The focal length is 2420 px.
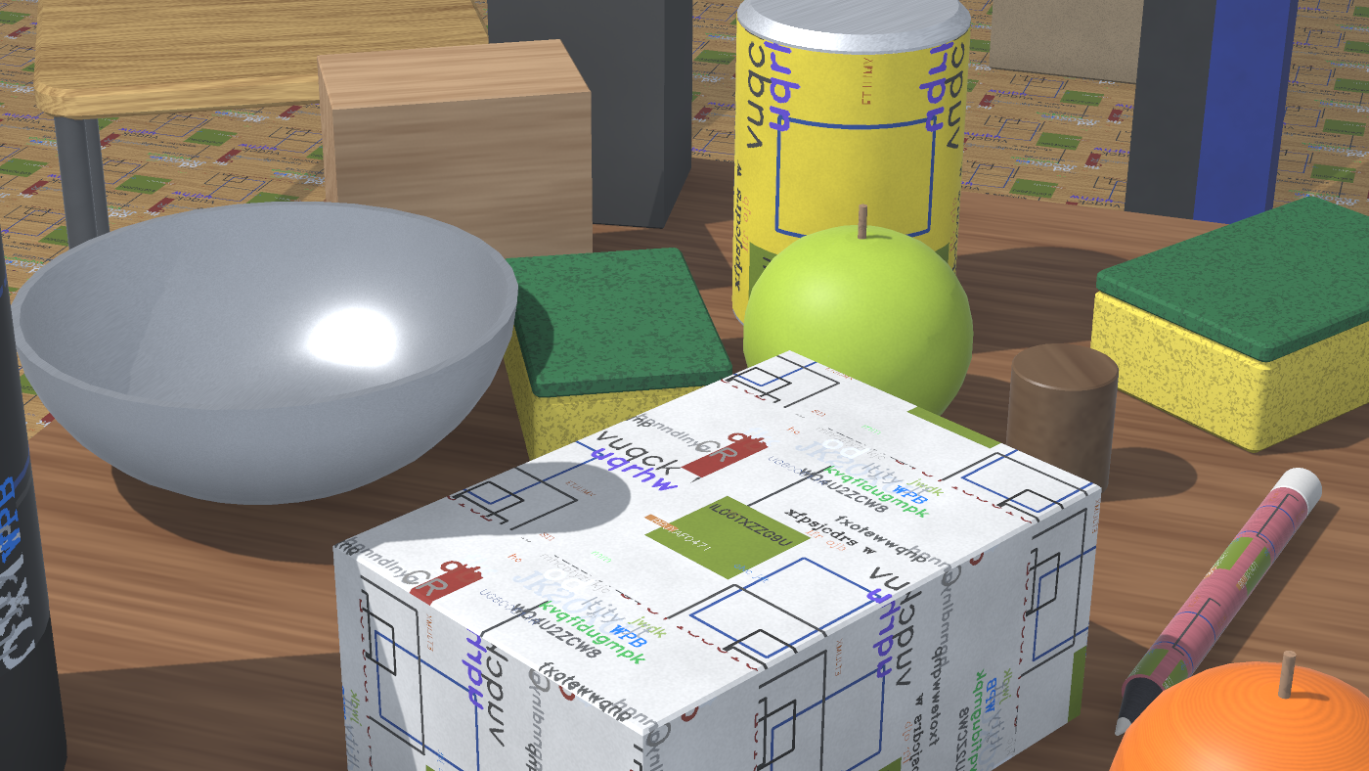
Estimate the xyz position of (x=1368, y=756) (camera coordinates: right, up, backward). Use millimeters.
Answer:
(138, -75, -489)

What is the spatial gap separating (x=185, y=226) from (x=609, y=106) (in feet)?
0.57

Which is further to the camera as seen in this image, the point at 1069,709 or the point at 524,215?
the point at 524,215

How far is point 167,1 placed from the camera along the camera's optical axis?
2.48 metres

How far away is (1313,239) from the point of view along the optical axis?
2.570 feet

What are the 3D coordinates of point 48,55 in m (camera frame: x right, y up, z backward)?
(-0.610, 0.317, -2.323)

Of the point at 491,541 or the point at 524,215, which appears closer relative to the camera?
the point at 491,541

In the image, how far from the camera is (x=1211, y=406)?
0.73 metres

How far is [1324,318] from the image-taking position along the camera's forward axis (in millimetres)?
729

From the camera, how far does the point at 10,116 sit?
11.456 feet

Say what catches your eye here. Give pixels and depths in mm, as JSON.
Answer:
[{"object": "marker", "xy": [1220, 594], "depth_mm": 634}, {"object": "can", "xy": [846, 123], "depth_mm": 745}]

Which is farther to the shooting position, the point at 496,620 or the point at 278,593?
the point at 278,593

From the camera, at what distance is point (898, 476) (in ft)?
1.89

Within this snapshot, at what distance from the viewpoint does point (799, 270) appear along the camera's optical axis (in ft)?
2.32

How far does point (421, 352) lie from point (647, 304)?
0.07 metres

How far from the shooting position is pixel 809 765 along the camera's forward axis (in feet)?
1.73

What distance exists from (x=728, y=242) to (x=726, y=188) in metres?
0.05

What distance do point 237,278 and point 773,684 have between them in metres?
0.32
